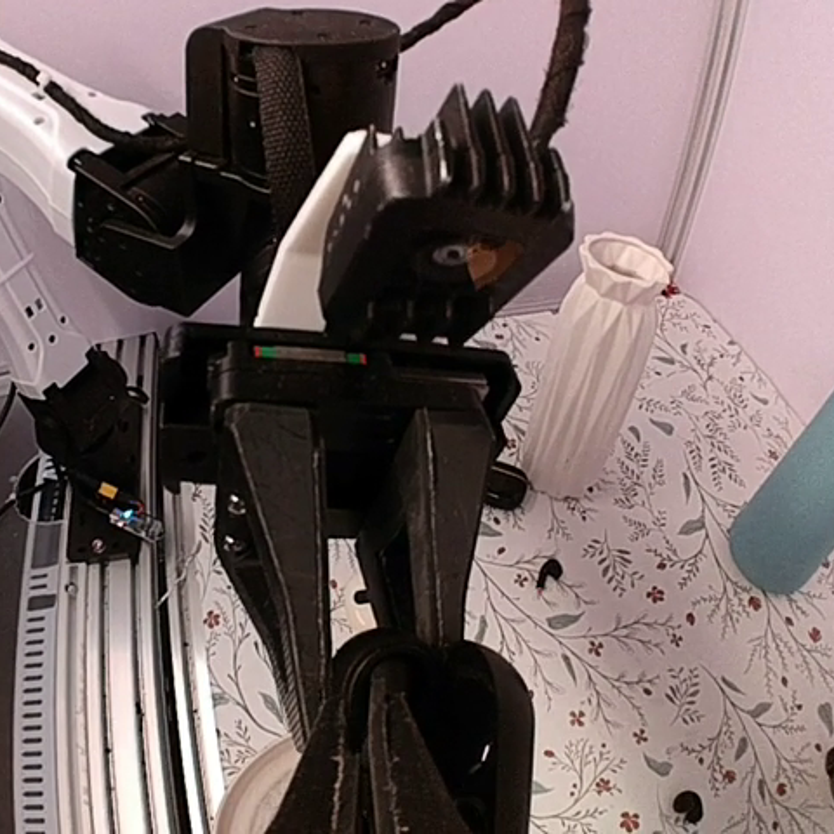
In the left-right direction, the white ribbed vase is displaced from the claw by 177mm to the right.
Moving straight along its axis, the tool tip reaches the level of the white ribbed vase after 317mm.
